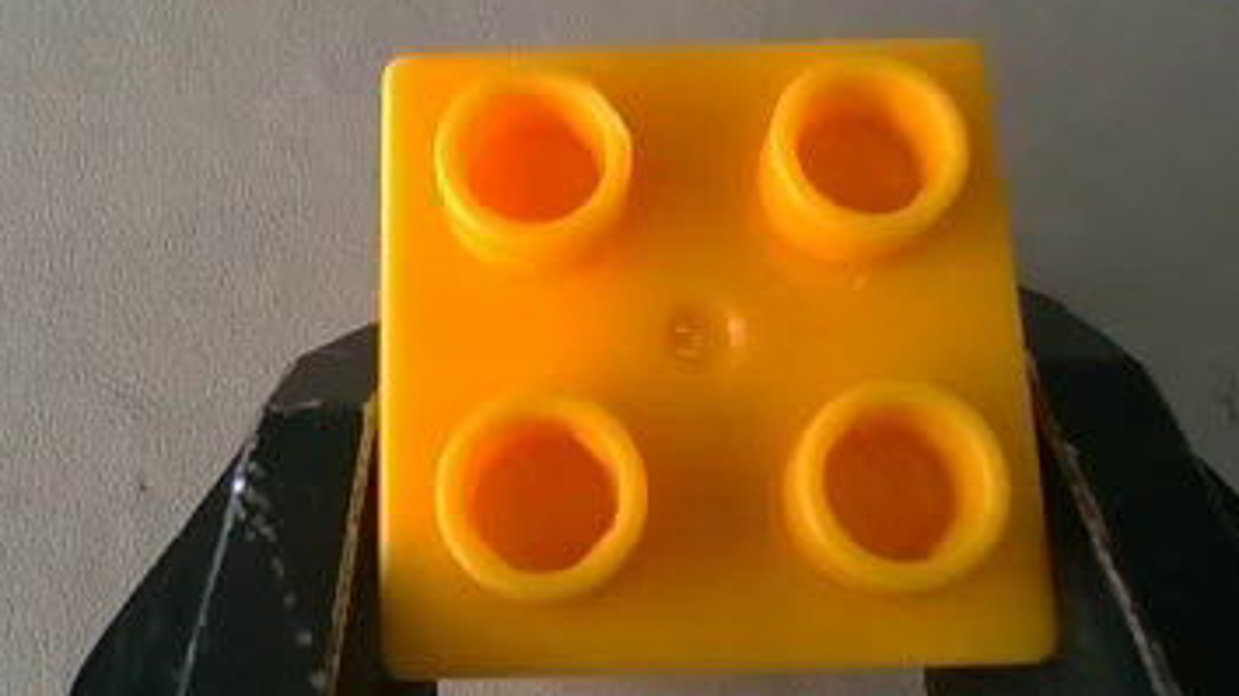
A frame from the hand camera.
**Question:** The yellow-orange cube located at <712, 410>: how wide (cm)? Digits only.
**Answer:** 3.4

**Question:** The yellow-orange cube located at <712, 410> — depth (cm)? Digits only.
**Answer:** 7.0

